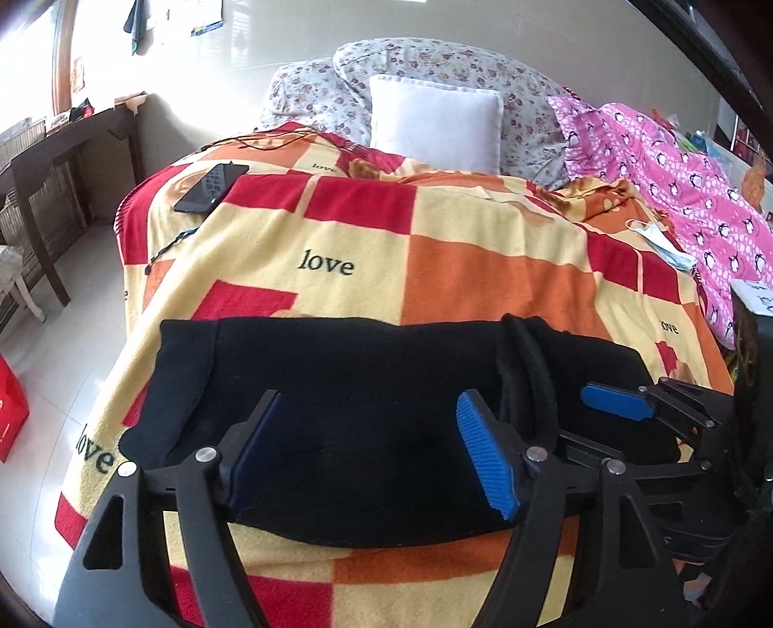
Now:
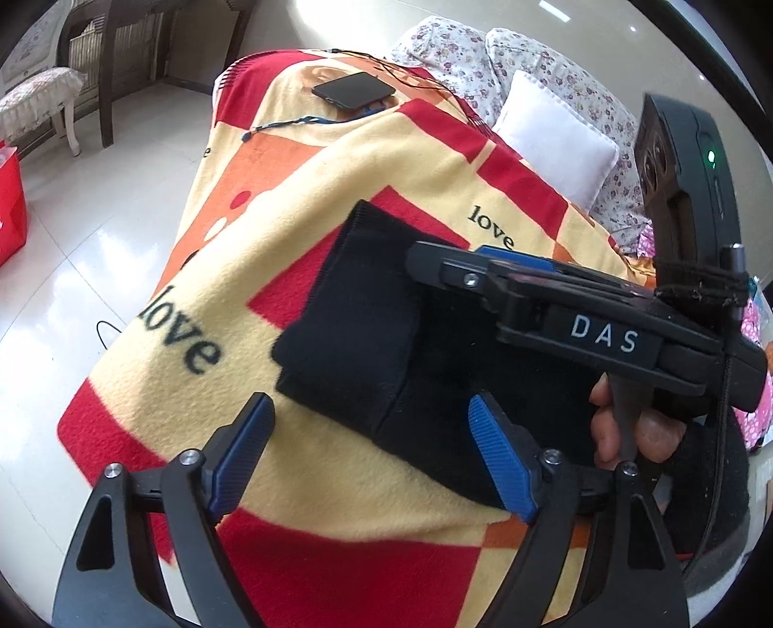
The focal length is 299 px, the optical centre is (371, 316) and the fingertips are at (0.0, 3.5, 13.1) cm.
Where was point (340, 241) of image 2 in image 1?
[156, 359]
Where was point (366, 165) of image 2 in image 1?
[191, 275]
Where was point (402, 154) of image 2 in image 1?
[223, 245]
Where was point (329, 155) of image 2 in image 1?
[168, 278]
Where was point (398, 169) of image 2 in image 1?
[222, 261]
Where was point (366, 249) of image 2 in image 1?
[169, 359]
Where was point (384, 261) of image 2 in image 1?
[184, 361]
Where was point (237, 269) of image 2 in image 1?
[110, 402]
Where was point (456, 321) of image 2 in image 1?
[234, 390]
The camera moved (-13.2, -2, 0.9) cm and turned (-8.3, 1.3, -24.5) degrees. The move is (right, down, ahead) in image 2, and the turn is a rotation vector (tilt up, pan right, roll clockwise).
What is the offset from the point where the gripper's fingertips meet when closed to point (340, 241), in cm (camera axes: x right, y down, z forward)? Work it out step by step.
In image 1: (156, 359)
Lens distortion: too large to triangulate
Depth ≈ 15.4 cm
Right of the camera = (x - centre x) * depth / focal length = (340 - 371) * 15.4 / 299 = -1.6 cm
Down from the camera = (y - centre y) * depth / focal length = (241 - 316) * 15.4 / 299 = -3.9 cm
From the fingertips = (right, down, depth) - fingertips = (-1.6, -3.9, 15.4) - (0.0, 3.5, 13.1) = (-1.6, -7.4, 2.3) cm
Between the fingers? no
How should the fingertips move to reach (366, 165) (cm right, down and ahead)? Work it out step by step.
In image 1: (191, 275)
Lens distortion: too large to triangulate
Depth ≈ 22.0 cm
Right of the camera ≈ -0.4 cm
Down from the camera ≈ -12.2 cm
From the fingertips = (right, down, depth) - fingertips = (-0.4, -12.2, 22.0) - (0.0, 3.5, 13.1) = (-0.4, -15.7, 8.9) cm
Between the fingers? no
